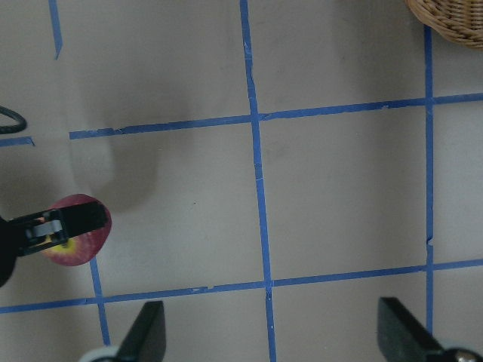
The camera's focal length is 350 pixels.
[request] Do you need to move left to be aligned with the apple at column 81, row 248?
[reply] yes
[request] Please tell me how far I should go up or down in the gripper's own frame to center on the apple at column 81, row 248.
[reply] down by 3.6 cm
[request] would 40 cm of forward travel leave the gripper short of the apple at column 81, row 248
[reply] no
